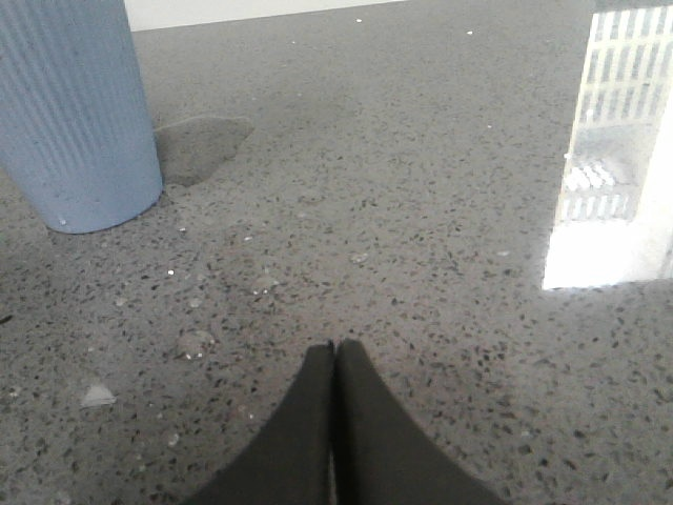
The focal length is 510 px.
Q1. How far in the gripper's pointing direction does the thin puddle at <201, 147> lie beyond the fingertips in centimeters?
A1. The thin puddle at <201, 147>: 19 centimetres.

Q2. The thin puddle at <201, 147>: lateral and vertical shift needed to align the TCP in centimeters?
A2. The offset is 8 centimetres left and 2 centimetres up.

